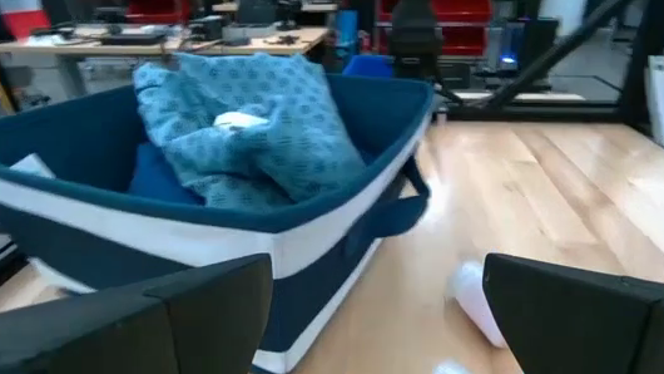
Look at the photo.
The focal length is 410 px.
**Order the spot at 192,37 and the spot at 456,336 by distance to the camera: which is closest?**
The spot at 456,336.

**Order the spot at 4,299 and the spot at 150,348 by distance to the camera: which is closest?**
The spot at 150,348.

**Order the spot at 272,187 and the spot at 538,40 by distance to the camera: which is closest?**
The spot at 272,187.

